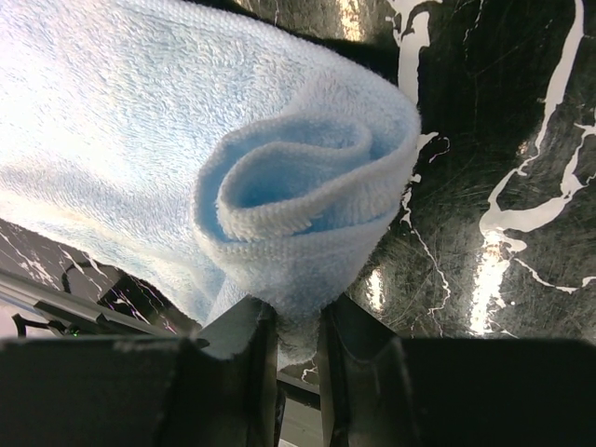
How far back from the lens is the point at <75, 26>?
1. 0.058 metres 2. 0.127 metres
2
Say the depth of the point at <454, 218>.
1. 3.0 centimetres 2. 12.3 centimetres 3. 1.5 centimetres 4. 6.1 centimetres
2
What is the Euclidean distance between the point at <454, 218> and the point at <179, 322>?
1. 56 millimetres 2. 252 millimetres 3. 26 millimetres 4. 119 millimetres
2
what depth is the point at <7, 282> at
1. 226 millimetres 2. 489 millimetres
2
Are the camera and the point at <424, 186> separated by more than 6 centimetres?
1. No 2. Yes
2
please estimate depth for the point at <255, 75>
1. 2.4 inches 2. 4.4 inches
2
